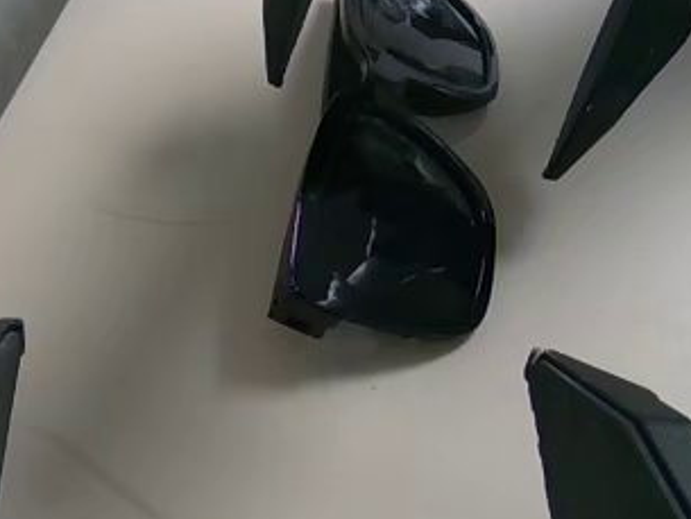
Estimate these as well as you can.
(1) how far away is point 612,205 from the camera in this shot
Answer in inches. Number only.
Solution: 10.3
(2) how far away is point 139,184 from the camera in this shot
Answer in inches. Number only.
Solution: 9.3
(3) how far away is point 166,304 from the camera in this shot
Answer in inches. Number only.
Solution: 8.4
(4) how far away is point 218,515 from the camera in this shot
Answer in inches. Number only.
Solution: 7.2
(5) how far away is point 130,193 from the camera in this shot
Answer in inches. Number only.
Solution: 9.3
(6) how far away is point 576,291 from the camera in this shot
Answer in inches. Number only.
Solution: 9.4
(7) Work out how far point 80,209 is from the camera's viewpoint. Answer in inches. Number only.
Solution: 9.0
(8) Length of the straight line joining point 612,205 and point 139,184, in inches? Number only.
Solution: 5.1
